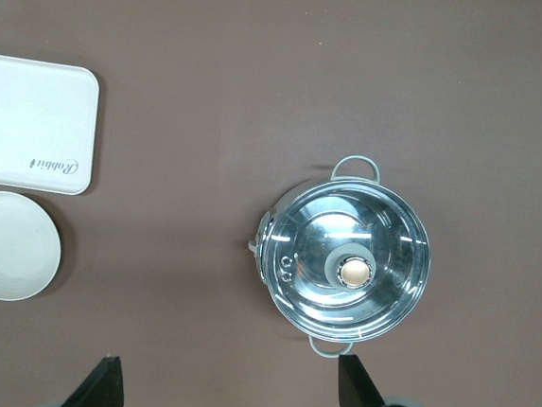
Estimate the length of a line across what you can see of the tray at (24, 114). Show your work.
Actual span ≈ 22.2 cm
Edges: (10, 184), (28, 60)
Span in the image = √((28 - 10)² + (184 - 60)²) = 125 px
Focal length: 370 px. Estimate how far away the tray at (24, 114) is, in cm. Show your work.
Depth = focal length × actual span / span in the image = 370 × 22.2 / 125 = 65.7 cm
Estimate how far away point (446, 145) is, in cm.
64.3
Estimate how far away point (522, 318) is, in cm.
68.0
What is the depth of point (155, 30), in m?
0.63
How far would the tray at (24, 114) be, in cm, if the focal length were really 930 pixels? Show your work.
Depth = focal length × actual span / span in the image = 930 × 22.2 / 125 = 165.2 cm
